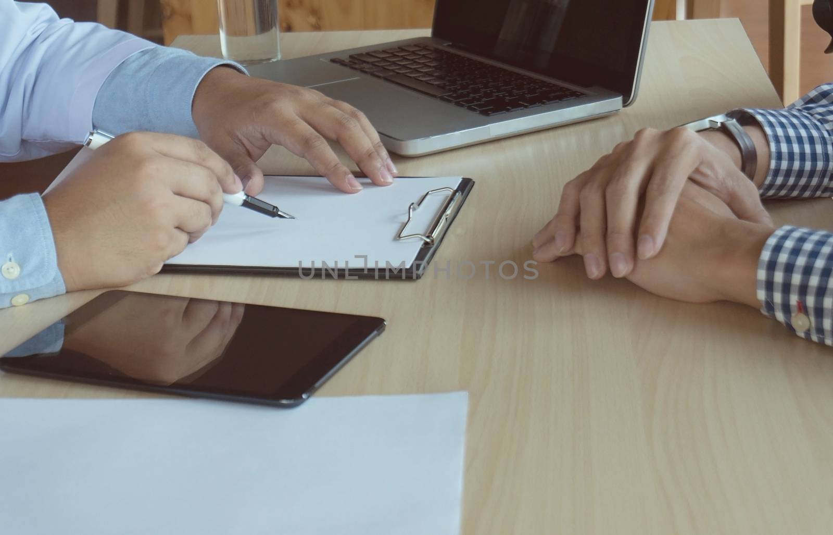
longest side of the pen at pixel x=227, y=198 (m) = 0.156
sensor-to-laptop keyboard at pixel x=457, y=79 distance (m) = 1.165
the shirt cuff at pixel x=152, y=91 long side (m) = 0.127
